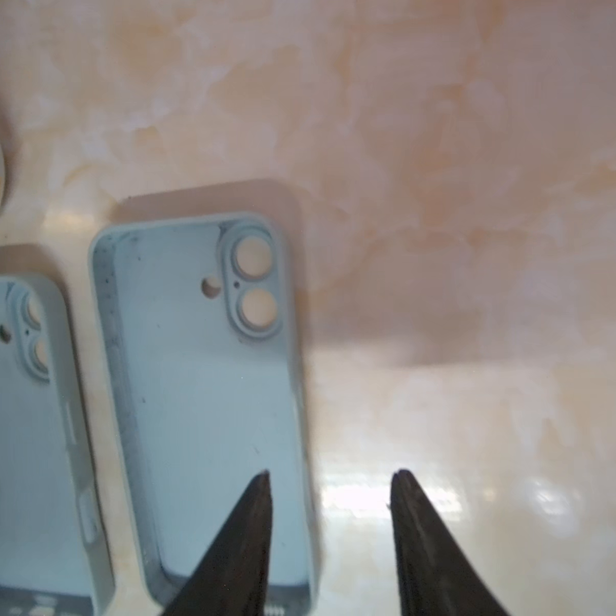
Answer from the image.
1. Give me the in-plane correction for aiming the gripper at the pale blue-grey phone case @ column 205, row 375.
I'd say 4.6 cm left and 0.2 cm up.
2. Tell me how far into the scene the pale blue-grey phone case @ column 205, row 375 sits, measured from the camera.
13.2 cm.
